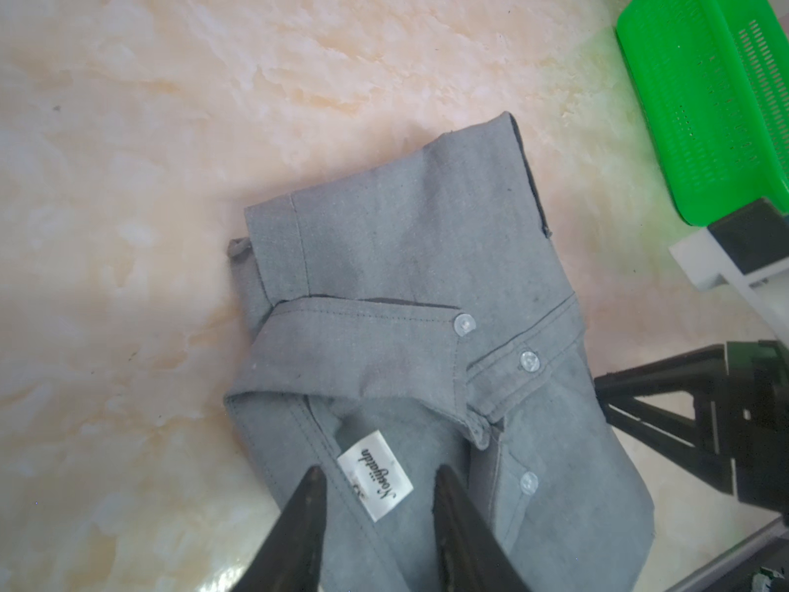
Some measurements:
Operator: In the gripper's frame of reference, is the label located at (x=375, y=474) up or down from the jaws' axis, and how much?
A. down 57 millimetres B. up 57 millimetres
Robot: A
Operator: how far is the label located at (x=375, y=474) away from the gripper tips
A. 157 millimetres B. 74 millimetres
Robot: B
